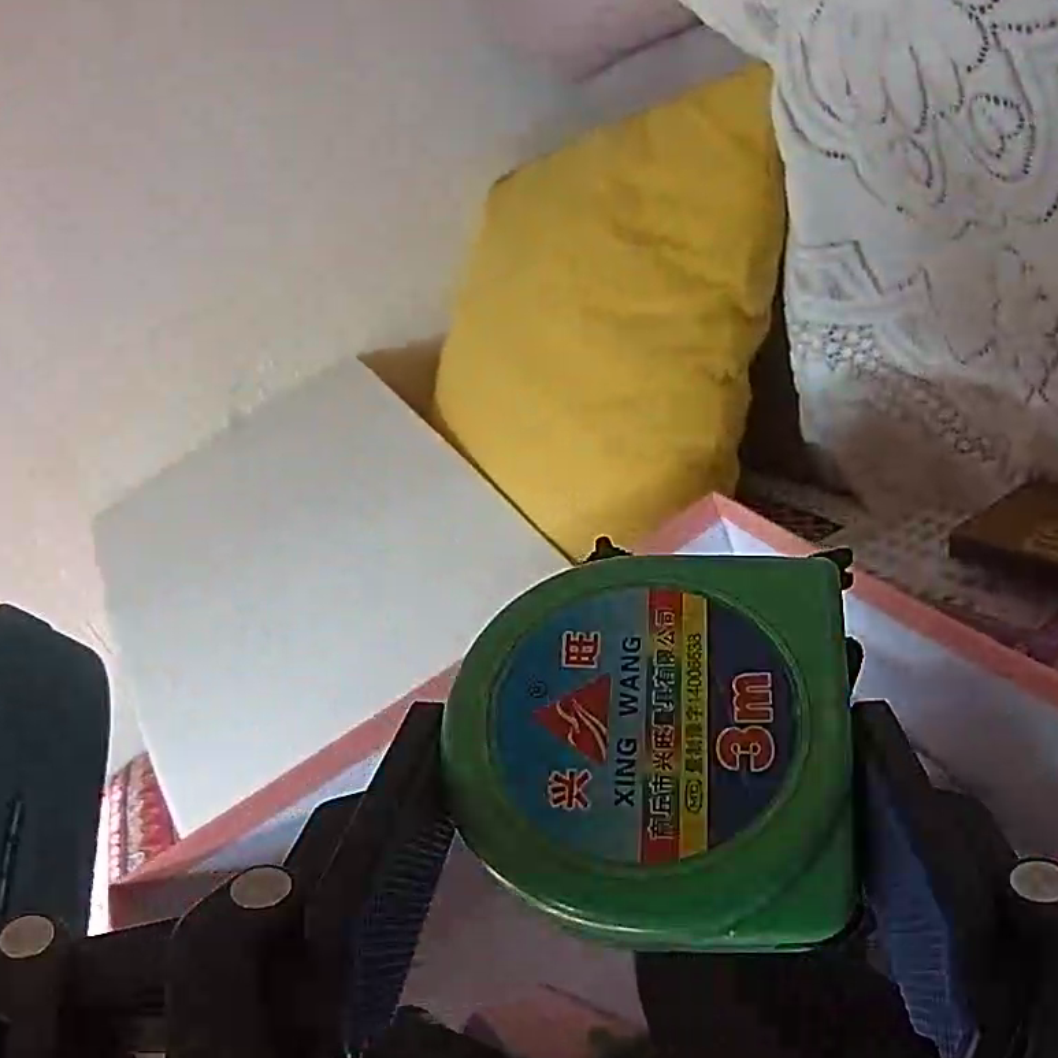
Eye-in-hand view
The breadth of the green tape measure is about 5 centimetres.
